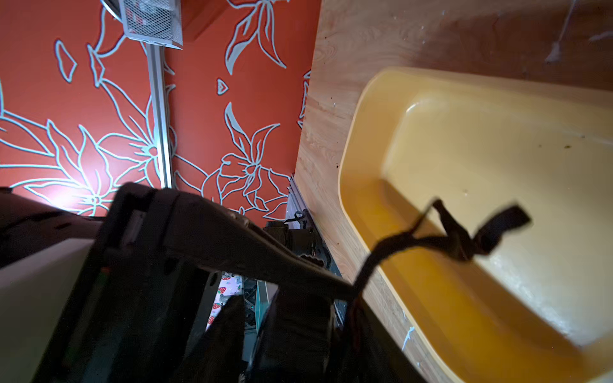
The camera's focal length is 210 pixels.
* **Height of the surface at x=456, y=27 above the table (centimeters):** 0.0
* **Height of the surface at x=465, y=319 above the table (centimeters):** 2.9
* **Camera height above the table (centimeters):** 20.6
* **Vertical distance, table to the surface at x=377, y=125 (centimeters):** 3.8
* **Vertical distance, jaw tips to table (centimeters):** 17.5
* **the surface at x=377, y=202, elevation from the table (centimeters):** 1.9
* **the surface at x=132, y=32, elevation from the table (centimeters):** 41.8
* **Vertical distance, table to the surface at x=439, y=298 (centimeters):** 3.6
